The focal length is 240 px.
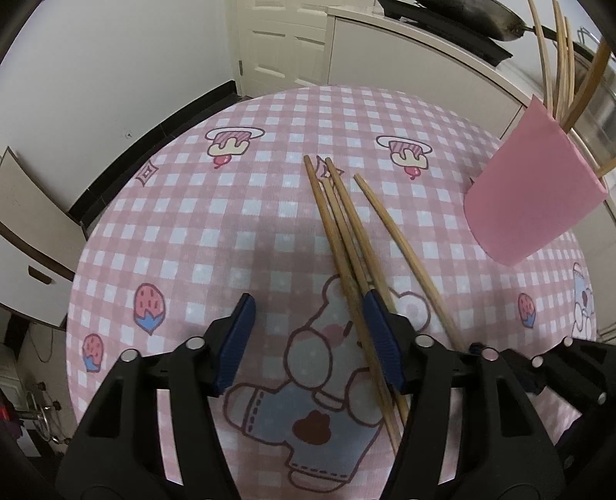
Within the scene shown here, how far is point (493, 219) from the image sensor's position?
0.13 meters

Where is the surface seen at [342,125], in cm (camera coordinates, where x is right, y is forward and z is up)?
(2.8, 19.5, 10.0)

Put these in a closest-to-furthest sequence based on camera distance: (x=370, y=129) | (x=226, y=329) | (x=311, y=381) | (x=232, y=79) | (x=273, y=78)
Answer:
(x=226, y=329), (x=311, y=381), (x=370, y=129), (x=273, y=78), (x=232, y=79)

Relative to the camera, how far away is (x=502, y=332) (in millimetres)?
117

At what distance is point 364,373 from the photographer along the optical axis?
0.11 meters

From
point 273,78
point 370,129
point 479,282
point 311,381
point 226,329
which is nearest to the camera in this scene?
point 226,329

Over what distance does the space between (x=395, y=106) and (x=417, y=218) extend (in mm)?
145

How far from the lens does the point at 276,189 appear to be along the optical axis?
0.519 feet

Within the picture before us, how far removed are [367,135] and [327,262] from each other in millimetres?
123

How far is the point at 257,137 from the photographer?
0.18 m

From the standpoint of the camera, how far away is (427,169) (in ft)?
0.58

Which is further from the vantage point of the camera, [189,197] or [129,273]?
[189,197]

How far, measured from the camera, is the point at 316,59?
884mm

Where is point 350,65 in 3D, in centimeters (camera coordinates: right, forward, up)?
(8.1, 38.4, 34.6)

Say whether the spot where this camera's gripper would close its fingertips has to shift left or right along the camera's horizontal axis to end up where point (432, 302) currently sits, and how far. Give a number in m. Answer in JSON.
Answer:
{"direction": "right", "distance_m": 0.074}

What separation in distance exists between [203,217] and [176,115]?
1.42 meters

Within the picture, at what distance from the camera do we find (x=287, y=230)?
5.71 inches

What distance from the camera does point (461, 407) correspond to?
96 millimetres

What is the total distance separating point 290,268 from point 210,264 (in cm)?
4.8

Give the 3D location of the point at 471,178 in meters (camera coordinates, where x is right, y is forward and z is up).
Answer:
(0.147, 0.178, 0.054)

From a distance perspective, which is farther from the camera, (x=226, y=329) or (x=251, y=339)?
(x=251, y=339)

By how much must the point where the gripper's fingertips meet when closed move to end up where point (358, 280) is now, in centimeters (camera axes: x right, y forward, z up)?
(2.7, 0.0, 1.1)

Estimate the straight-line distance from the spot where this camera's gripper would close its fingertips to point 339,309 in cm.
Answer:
1.7

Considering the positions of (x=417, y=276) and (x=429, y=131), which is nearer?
(x=417, y=276)

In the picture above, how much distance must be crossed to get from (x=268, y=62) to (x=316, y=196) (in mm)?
1314

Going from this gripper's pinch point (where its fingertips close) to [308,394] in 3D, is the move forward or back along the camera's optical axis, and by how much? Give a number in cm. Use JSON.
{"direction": "back", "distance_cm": 2.7}

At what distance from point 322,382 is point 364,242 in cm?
8.4
